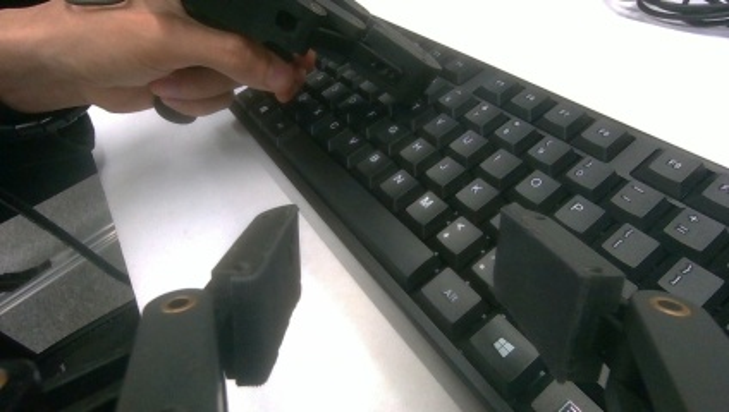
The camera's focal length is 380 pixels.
(1) Let me know the depth of the spot at (289, 79). Use a full sentence.
Solution: The spot at (289, 79) has a depth from the camera of 19.6 centimeters.
(2) i need the depth for the spot at (709, 210)
Use a full sentence.
Solution: The spot at (709, 210) sits 13.2 centimeters from the camera.
(3) Give the 3D distance separating the spot at (559, 148) and the spot at (91, 84). Use a full sentence.
Solution: Taking depth into account, the spot at (559, 148) and the spot at (91, 84) are 23.6 centimeters apart.
(4) the depth at the spot at (91, 84)? Use a full sentence.
Solution: Seen from the camera, the spot at (91, 84) lies at a depth of 19.9 centimeters.
(5) Which has the larger distance to the camera, the spot at (628, 103) or the spot at (559, 148)? Use a full sentence.
Solution: Checking the spot at (628, 103) against the spot at (559, 148), the farther from the camera turns out to be the spot at (628, 103).
(6) Which of the two, the spot at (557, 170) or the spot at (408, 395), is further from the camera? Use a full sentence.
Solution: Of the spot at (557, 170) and the spot at (408, 395), the one farther from the camera is the spot at (557, 170).
